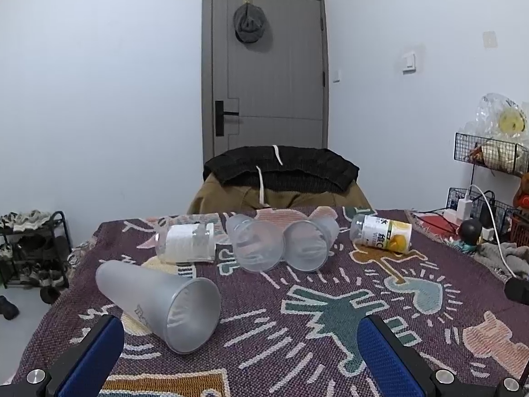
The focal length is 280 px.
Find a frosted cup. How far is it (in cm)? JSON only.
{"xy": [161, 305], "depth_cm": 26.5}
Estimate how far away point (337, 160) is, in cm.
83.1
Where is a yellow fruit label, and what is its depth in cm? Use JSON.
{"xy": [383, 233], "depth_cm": 50.4}
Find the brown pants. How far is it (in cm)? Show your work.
Position in the image: (279, 172)
Opposite edges: (203, 180), (358, 174)
Size in the image = sqrt((358 - 203)^2 + (180 - 174)^2) = 155 px
Real size ≈ 48.0 cm
Distance = focal length * real size / size in the image = 280 * 48.0 / 155 = 86.7 cm
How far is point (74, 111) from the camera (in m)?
1.467
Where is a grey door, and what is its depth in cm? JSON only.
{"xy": [268, 68], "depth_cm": 162.2}
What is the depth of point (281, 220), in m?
0.632
